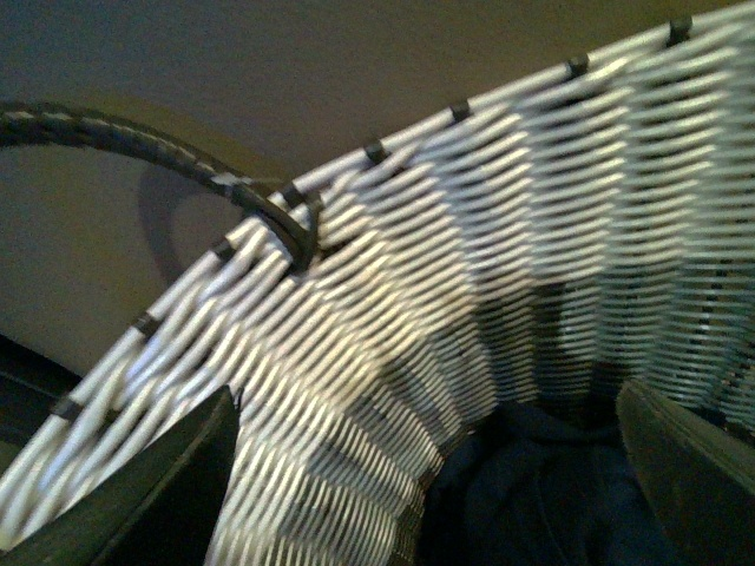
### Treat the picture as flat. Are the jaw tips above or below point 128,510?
above

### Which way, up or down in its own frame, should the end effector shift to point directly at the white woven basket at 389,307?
down

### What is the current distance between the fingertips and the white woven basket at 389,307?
5.1 inches

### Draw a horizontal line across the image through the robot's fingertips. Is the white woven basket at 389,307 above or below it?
above

